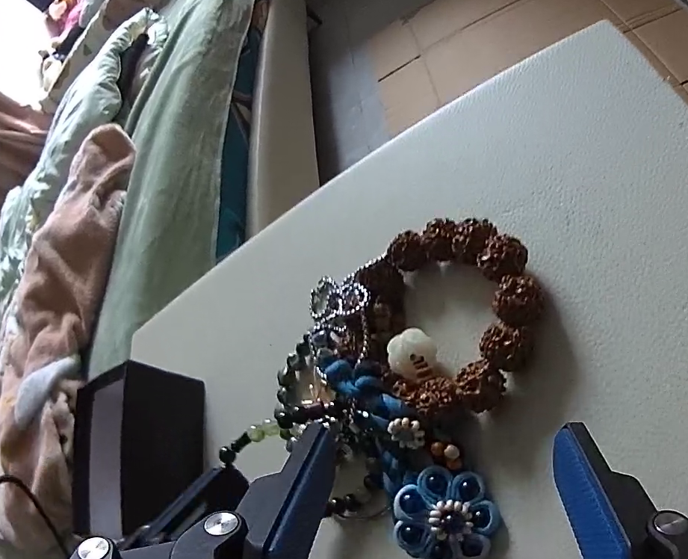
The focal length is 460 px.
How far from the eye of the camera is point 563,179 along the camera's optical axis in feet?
0.570

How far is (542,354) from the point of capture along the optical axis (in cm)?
15.7

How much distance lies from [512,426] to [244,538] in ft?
0.376

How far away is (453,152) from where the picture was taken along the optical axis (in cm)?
22.2

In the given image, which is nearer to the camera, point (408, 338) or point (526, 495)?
point (526, 495)

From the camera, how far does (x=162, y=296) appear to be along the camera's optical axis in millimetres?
468

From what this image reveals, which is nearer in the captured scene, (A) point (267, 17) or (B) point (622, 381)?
(B) point (622, 381)

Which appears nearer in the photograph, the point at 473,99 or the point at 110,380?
the point at 473,99

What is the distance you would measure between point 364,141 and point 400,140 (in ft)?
2.639

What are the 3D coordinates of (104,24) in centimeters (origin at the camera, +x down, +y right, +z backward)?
(-97.9, -98.0, -140.8)

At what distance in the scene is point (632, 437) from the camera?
0.404ft

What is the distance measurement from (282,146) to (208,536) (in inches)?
32.13

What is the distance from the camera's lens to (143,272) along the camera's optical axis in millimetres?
469

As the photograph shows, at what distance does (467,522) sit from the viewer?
0.143m

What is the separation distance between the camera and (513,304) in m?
0.152

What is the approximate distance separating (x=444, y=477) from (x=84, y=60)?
202.3 centimetres

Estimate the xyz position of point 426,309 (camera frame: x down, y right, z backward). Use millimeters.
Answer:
(13, 36, -200)

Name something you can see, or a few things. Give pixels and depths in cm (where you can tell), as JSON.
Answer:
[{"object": "blue flower", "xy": [446, 517], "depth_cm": 14.4}, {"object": "brown bracelet", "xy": [472, 319]}]
